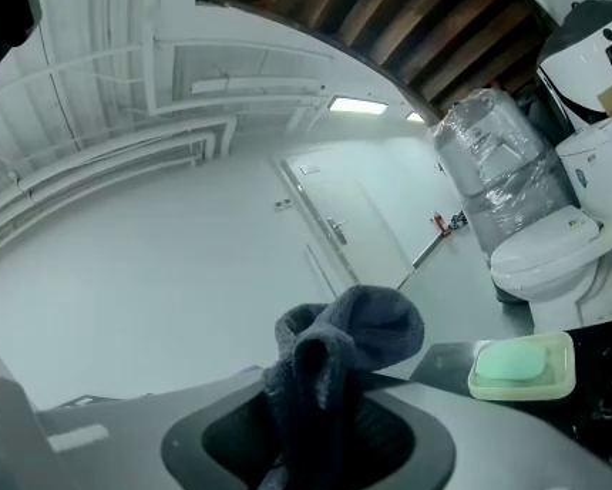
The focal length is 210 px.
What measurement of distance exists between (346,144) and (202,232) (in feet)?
7.78

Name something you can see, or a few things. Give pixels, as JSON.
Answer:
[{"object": "toilet", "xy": [577, 238]}, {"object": "cloth", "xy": [323, 375]}]

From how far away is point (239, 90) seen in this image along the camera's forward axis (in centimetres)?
163.5

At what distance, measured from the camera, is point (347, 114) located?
335.3 centimetres

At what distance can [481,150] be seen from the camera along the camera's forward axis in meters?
0.80

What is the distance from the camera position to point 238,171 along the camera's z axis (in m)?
2.11

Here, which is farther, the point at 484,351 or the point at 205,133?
the point at 205,133

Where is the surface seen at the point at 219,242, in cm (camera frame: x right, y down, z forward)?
(-73.6, -2.4, 178.0)

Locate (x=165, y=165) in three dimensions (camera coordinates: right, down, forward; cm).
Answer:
(-124.0, -71.1, 168.7)

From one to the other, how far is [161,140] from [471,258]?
3101 millimetres

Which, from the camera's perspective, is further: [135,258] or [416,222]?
[416,222]

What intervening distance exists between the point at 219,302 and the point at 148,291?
1.828 ft

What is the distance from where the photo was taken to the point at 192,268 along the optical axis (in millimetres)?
1611

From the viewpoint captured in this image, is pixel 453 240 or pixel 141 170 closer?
pixel 141 170

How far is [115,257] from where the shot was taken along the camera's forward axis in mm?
1379

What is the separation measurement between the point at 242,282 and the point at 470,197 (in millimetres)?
1684

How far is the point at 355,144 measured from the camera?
3.09 m

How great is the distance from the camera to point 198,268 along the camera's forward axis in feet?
5.35
